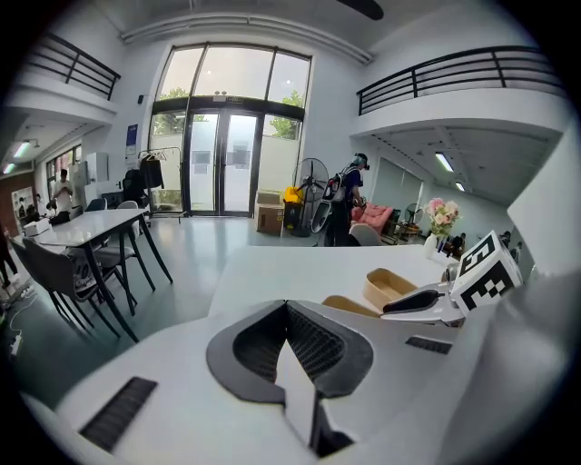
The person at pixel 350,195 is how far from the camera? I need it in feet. 5.3
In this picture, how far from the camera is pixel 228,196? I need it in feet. 9.7
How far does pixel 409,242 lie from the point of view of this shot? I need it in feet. 12.8
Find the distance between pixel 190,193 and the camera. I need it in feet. 8.8
